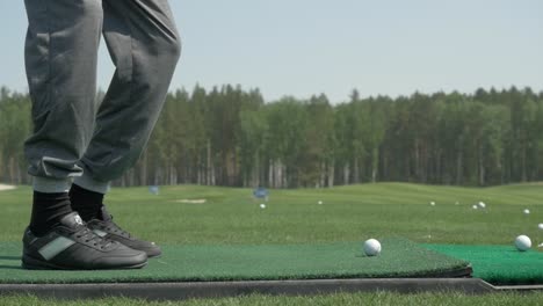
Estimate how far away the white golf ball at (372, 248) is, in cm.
408.2
